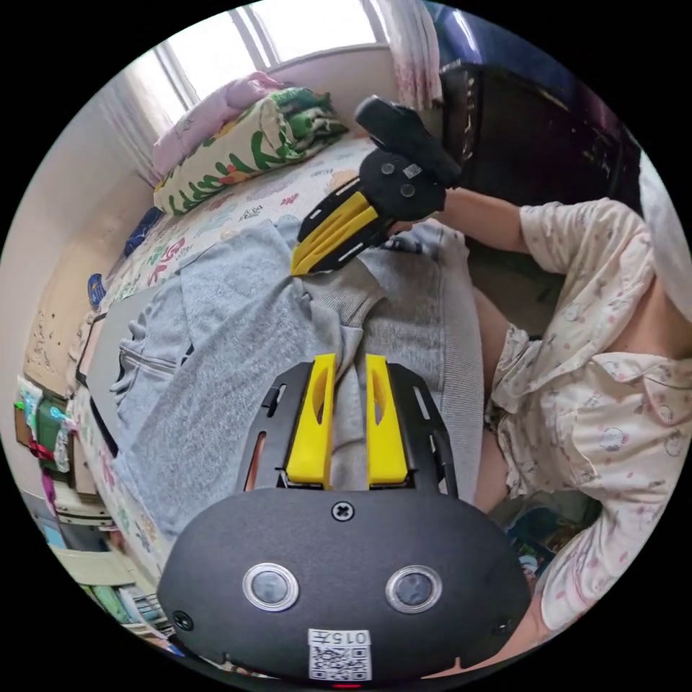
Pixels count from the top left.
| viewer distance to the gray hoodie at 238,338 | 14.5 inches. |
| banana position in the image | Banana not visible. |
